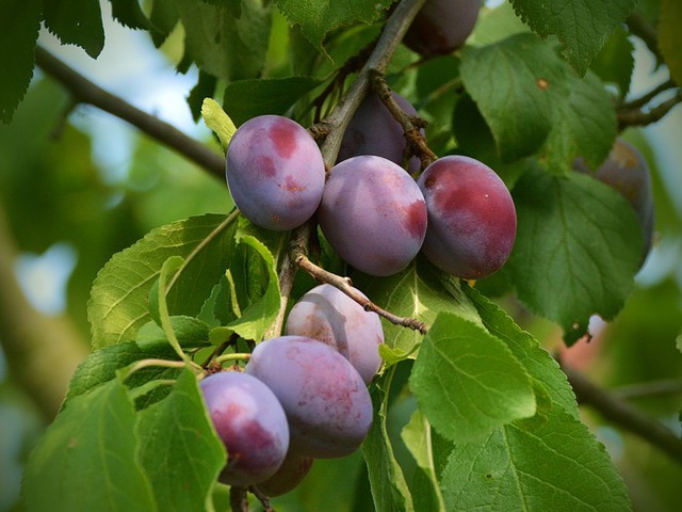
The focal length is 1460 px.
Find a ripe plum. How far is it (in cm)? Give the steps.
Location: (314, 395)
Edges: (271, 339), (357, 448)
Apparent span = √((357 - 271)² + (448 - 339)²) = 139 px
Real span ≈ 4.2 cm
Depth = focal length · real span / apparent span = 1460 · 4.2 / 139 = 44.1 cm
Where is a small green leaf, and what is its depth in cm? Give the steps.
Location: (572, 250)
Edges: (562, 177), (585, 331)
Apparent span = √((585 - 562)² + (331 - 177)²) = 156 px
Real span ≈ 7.1 cm
Depth = focal length · real span / apparent span = 1460 · 7.1 / 156 = 66.4 cm
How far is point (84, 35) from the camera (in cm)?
56.4
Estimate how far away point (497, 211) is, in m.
0.508
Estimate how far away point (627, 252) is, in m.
0.669
